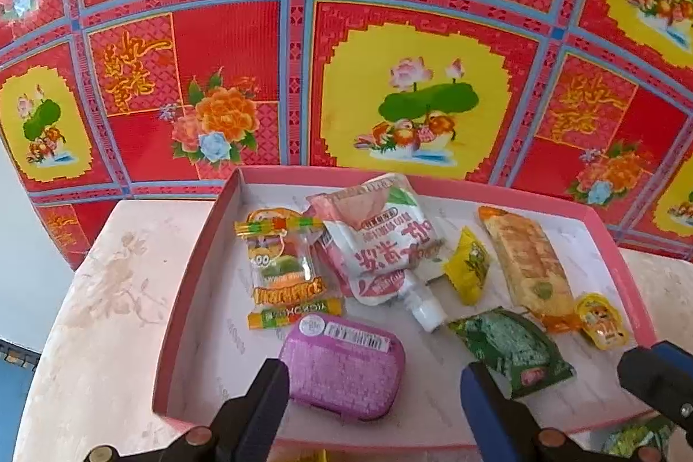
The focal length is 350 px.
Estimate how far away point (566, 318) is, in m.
0.19
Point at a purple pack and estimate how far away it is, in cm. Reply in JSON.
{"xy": [343, 364], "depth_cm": 15.7}
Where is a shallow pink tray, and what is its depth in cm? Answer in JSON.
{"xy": [208, 359], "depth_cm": 16.6}
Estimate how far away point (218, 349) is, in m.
0.17
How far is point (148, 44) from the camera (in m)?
0.14
